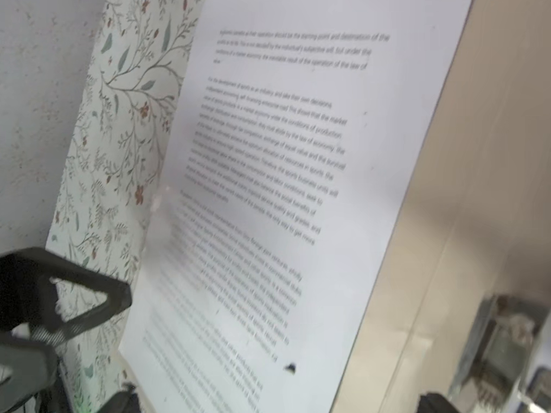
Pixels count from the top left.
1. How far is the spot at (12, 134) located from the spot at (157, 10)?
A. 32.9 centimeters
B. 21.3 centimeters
A
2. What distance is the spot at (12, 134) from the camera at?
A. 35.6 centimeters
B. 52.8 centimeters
B
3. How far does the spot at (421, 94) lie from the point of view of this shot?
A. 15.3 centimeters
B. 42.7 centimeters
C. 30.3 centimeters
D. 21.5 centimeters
A
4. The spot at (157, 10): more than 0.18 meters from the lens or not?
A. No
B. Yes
B
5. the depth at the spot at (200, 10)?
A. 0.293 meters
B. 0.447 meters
A
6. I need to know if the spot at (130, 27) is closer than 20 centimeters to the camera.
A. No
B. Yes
A
